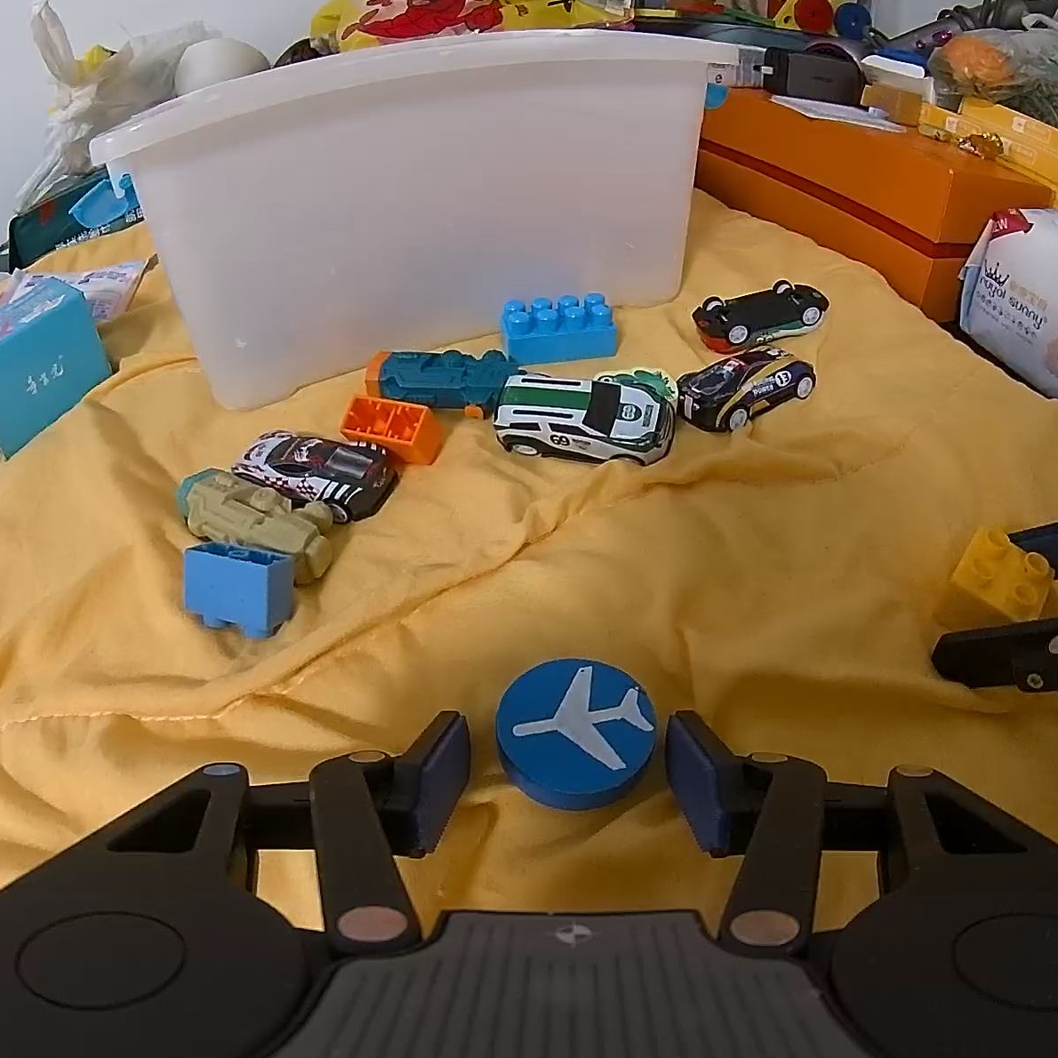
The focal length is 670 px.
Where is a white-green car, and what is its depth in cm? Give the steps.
Position in the image: (581, 417)
Opposite edges: (496, 412), (673, 427)
Size in the image = √((673 − 496)² + (427 − 412)²) = 178 px
Actual size ≈ 6.0 cm
Distance from the camera = focal length × actual size / size in the image = 670 × 6.0 / 178 = 22.6 cm
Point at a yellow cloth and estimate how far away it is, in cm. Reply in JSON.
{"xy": [656, 569], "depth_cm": 18.5}
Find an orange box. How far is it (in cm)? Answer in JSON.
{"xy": [861, 179], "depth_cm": 31.0}
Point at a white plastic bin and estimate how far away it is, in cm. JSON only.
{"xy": [435, 186], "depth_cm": 22.0}
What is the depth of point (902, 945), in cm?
5.2
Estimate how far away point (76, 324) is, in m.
0.251
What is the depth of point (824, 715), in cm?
15.4
